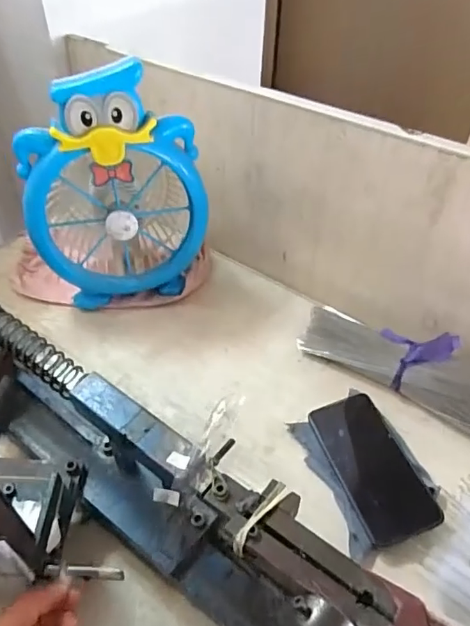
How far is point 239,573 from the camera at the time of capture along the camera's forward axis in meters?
0.424

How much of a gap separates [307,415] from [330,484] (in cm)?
8.3

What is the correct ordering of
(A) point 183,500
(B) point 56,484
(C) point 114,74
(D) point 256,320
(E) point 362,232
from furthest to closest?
(D) point 256,320, (E) point 362,232, (C) point 114,74, (B) point 56,484, (A) point 183,500

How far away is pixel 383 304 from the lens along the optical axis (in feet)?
2.159

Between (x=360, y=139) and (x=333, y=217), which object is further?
(x=333, y=217)

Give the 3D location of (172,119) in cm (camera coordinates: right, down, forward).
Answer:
(-7.7, -24.1, 62.3)

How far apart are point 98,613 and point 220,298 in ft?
1.417

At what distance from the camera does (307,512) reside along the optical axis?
503mm

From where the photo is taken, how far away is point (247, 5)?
40.45 inches

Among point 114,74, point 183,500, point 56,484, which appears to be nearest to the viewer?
point 183,500

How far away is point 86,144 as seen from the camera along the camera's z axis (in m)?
0.557

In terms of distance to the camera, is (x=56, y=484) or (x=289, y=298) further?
(x=289, y=298)

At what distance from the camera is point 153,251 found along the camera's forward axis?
769mm

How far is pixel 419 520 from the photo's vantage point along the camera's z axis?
0.484 metres

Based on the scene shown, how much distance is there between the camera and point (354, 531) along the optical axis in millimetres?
488

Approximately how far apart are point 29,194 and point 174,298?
24.1 cm

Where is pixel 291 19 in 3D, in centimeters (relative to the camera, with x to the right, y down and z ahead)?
(16.7, -87.5, 150.5)

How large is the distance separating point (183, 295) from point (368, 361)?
0.904 feet

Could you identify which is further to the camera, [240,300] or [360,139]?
[240,300]

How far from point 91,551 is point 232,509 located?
0.212 m

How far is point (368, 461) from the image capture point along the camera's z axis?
1.749 ft

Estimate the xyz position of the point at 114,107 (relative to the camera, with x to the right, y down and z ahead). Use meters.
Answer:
(-0.133, -0.226, 0.552)

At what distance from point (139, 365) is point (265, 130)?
34.1 cm
